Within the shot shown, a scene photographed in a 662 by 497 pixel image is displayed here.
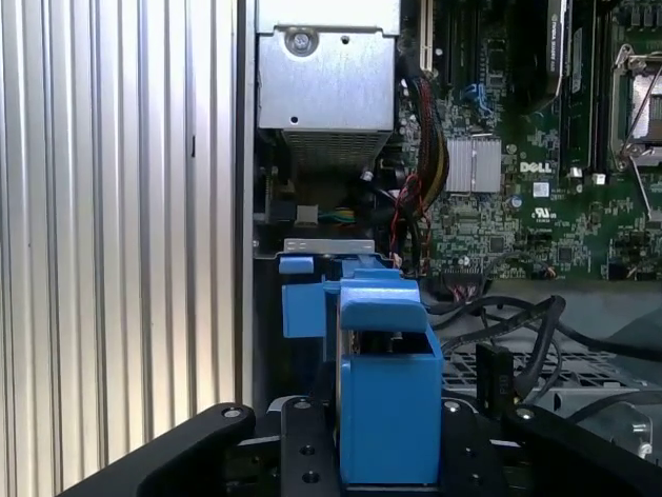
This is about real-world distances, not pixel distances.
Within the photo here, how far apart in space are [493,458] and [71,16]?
0.43 m

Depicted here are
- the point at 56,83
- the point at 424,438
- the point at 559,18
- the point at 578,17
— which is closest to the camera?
the point at 424,438

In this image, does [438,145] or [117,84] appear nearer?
[438,145]

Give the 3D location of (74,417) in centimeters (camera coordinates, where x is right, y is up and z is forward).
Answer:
(-21.8, -14.3, 34.8)

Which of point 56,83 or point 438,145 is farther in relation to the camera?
point 56,83

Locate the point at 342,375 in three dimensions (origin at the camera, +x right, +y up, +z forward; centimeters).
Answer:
(0.3, -3.0, 9.8)

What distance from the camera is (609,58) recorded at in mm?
333

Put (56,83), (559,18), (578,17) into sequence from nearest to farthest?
1. (559,18)
2. (578,17)
3. (56,83)

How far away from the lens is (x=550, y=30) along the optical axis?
0.879 feet

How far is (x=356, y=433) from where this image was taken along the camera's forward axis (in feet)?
0.32

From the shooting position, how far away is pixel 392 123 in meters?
0.19

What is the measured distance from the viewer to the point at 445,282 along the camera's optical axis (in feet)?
1.11

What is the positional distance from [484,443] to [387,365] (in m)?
0.03

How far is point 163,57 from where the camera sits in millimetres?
349

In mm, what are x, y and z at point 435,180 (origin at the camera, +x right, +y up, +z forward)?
(68, 44, 272)

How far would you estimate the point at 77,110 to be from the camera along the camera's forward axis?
13.57 inches

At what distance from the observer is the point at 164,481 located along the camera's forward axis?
0.278ft

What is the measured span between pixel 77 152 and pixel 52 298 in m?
0.12

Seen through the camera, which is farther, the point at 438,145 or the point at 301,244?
the point at 438,145

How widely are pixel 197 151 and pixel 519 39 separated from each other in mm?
269

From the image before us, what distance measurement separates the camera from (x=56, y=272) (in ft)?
1.14

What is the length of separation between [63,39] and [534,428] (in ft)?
1.39

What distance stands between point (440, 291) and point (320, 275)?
0.17m
